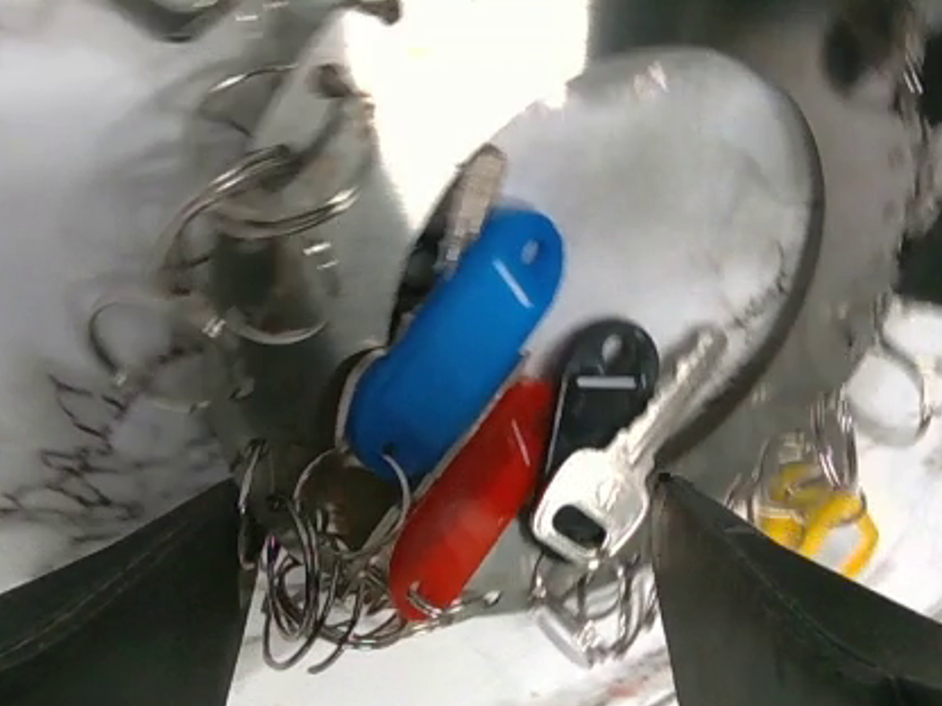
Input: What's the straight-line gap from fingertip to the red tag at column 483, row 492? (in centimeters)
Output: around 0.6 centimeters
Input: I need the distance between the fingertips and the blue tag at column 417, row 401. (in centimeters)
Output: around 1.9 centimeters
